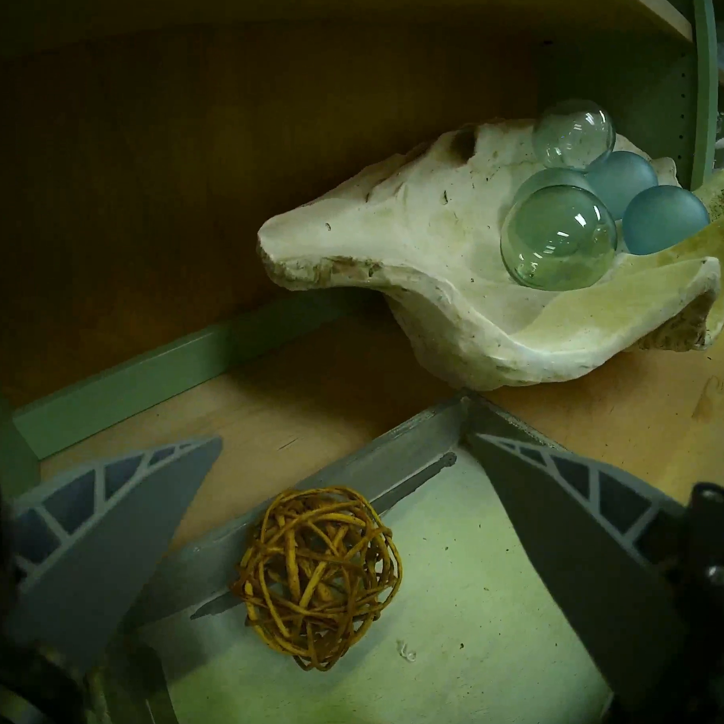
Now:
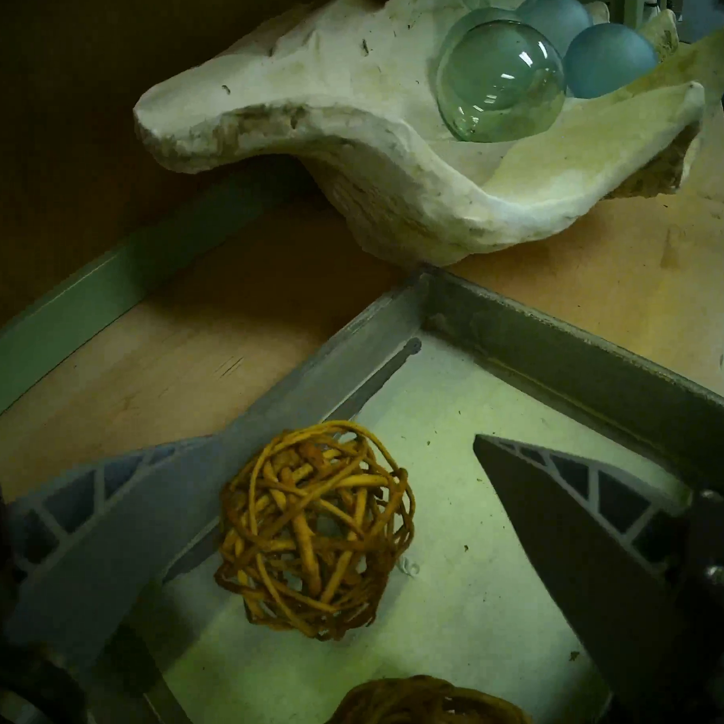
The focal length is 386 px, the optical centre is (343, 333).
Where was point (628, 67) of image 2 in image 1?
[680, 228]
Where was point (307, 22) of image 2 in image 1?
[399, 175]
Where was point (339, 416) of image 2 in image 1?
[371, 505]
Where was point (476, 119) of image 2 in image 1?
[535, 265]
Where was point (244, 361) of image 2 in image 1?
[300, 441]
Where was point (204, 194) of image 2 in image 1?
[295, 296]
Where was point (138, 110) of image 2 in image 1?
[261, 234]
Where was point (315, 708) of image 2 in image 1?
out of view
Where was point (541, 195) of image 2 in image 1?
[565, 345]
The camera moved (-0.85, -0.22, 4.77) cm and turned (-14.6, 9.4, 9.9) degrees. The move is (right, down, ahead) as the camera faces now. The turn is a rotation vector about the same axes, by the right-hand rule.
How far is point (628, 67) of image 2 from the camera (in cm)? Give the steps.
In image 1: (680, 228)
Lens distortion: too large to triangulate
Depth by eye ≈ 27.6 cm
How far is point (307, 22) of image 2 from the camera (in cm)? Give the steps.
In image 1: (399, 175)
Lens distortion: too large to triangulate
Depth by eye ≈ 28.1 cm
